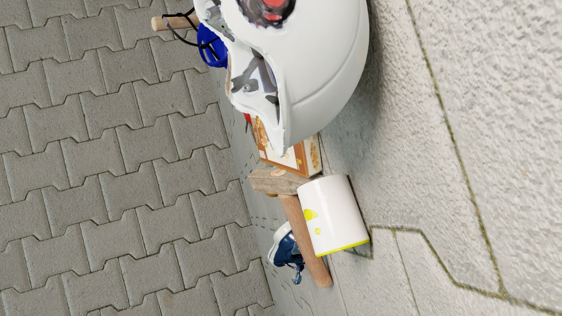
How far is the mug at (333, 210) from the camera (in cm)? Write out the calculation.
Edge pixels: (321, 177), (343, 250)
Physical span ≈ 11.4 cm
Span in pixels = √((343 - 321)² + (250 - 177)²) = 76 px
Focal length ≈ 400 px
Distance = focal length × physical span / span in pixels = 400 × 11.4 / 76 = 60.0 cm
